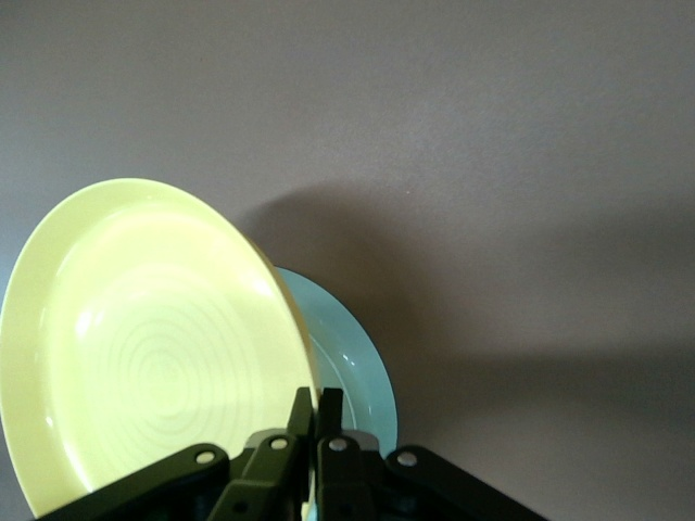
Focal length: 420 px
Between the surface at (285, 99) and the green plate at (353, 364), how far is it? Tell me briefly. Around 16.3 cm.
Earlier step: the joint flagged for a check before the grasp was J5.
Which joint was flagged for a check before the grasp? The joint flagged for a check was J5.
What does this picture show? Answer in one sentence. It shows a black robot gripper at the rim of a pale yellow-green plate, with a light blue dish behind it, against a plain grey surface.
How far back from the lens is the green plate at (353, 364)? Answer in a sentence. The green plate at (353, 364) sits about 24.8 cm away.
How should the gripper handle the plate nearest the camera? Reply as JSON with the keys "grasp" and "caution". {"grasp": "pinch the rim between the two fingers", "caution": "grip firmly but gently and move slowly so it does not slip or knock the dish behind it"}
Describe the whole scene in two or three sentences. A black gripper reaches in from the bottom of the view, with its fingers at the edge of a pale yellow-green plate. A light blue dish sits partly hidden behind that plate. The background is a plain grey surface with soft shadows on the right.
